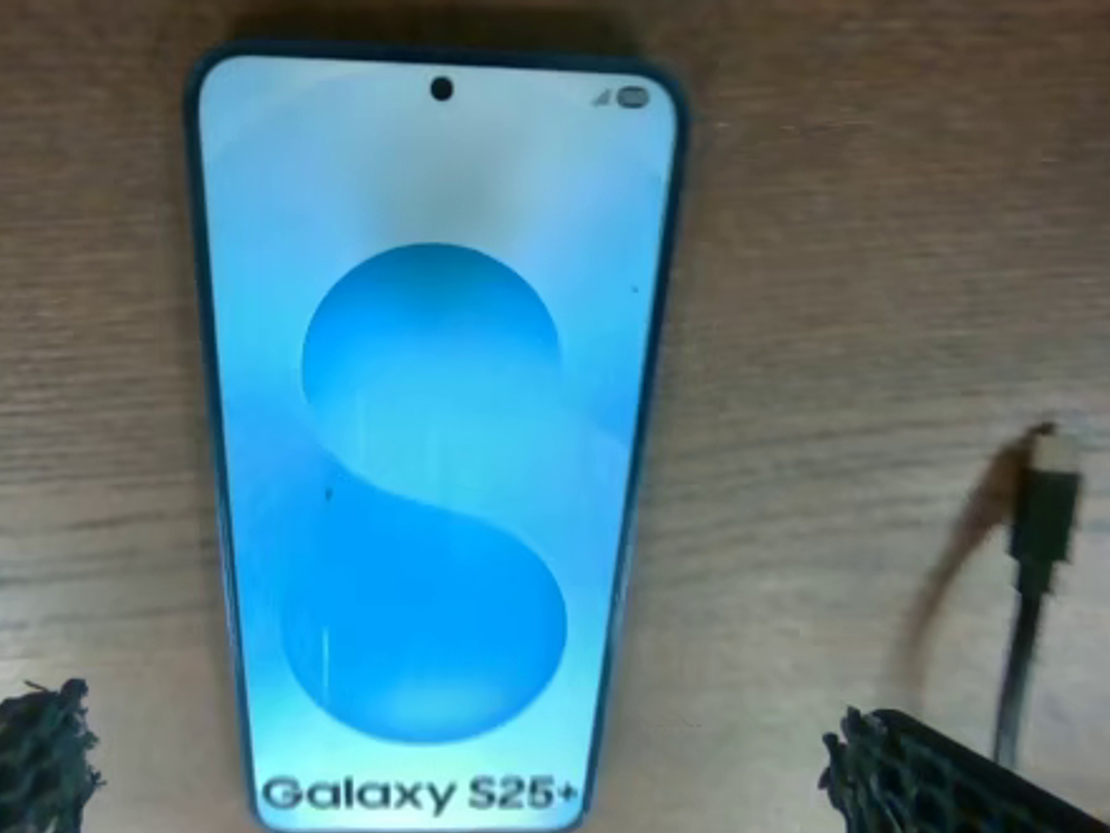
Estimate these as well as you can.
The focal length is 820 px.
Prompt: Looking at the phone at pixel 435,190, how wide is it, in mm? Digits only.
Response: 74

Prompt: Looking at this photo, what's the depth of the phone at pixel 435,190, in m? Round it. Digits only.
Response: 0.12

